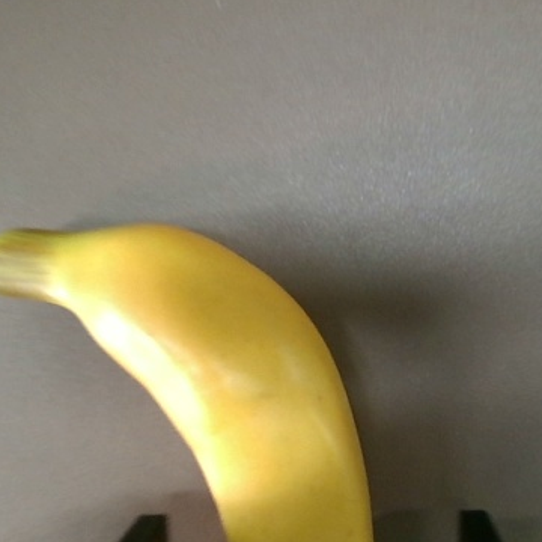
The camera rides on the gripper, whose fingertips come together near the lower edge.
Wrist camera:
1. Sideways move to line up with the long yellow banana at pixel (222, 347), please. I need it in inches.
Centering the tool tip on the long yellow banana calls for a sideways translation of 0.7 inches left.
